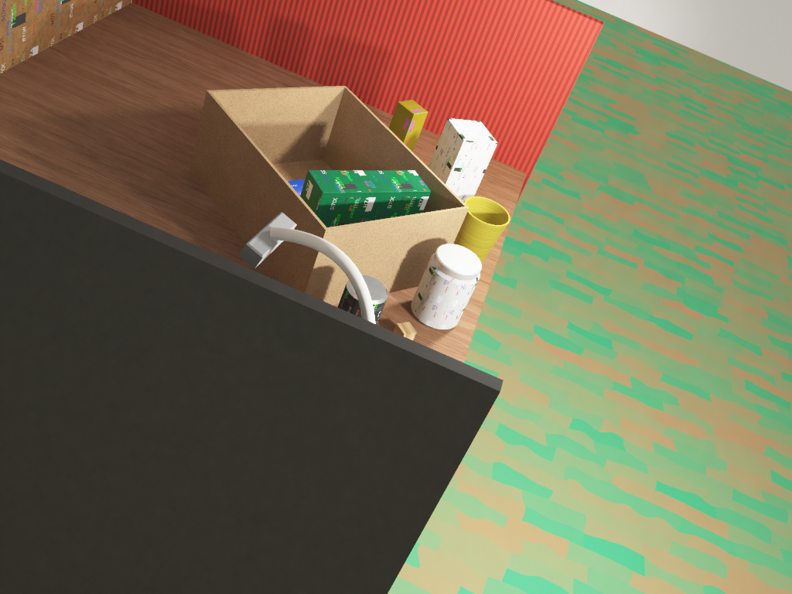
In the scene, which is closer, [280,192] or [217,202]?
[280,192]

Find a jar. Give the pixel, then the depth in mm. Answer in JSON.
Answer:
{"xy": [446, 286], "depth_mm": 1443}

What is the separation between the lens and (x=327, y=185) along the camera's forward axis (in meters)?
1.426

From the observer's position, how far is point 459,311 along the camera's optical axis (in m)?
1.486

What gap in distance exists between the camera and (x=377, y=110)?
2.058 meters

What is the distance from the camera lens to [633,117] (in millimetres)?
4359

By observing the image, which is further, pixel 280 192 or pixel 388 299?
pixel 388 299

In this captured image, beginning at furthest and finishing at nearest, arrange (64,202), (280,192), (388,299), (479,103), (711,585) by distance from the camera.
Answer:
(711,585) > (479,103) > (388,299) > (280,192) > (64,202)

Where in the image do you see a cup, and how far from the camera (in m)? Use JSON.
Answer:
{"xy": [481, 231], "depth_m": 1.624}

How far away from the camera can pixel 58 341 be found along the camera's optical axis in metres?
1.090

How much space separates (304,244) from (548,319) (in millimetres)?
1876

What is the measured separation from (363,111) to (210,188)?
327mm

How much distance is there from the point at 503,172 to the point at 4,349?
1.223m

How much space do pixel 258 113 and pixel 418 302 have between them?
47.5 centimetres

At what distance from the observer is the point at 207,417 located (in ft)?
3.589

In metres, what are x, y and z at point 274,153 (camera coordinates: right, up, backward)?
(-0.238, 0.280, -1.719)

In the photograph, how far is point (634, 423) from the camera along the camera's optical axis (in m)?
2.549

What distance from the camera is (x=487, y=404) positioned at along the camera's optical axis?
3.168ft

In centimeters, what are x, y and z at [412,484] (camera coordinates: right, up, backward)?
(2.0, -22.6, -106.4)
